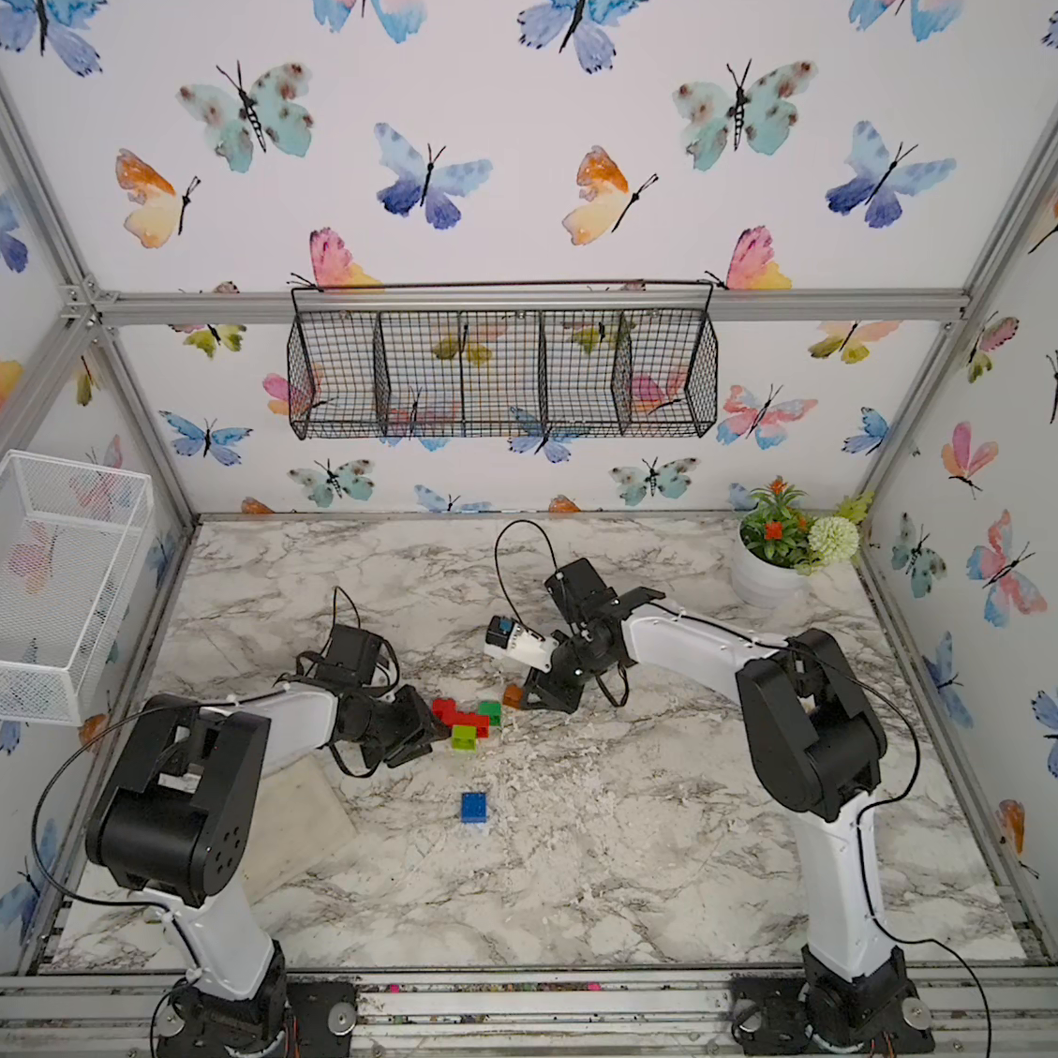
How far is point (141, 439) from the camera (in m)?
1.105
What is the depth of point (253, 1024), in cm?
64.8
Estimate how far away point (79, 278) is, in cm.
91.1
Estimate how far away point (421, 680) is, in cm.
102.9
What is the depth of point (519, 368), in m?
1.003
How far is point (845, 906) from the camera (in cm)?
61.2
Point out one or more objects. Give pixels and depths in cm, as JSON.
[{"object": "blue lego brick", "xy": [475, 805], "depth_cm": 89.1}, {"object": "black wire basket", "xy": [410, 357], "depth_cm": 99.2}, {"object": "aluminium front rail", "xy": [7, 1022], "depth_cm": 76.4}, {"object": "potted flower plant", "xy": [777, 548], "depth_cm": 100.7}, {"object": "white mesh basket", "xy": [34, 588], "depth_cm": 88.5}]
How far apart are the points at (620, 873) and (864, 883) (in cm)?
30.8
